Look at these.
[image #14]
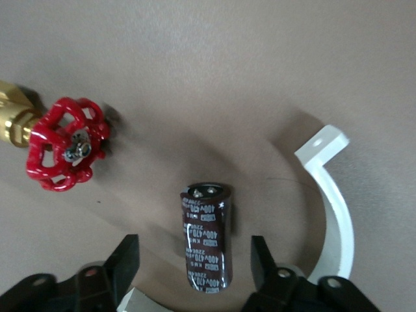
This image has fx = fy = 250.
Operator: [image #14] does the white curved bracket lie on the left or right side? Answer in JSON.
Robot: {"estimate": "right"}
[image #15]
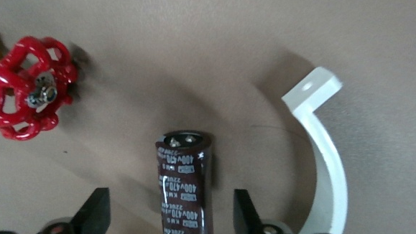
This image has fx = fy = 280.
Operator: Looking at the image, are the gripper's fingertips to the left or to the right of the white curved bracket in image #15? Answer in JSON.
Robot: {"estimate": "left"}
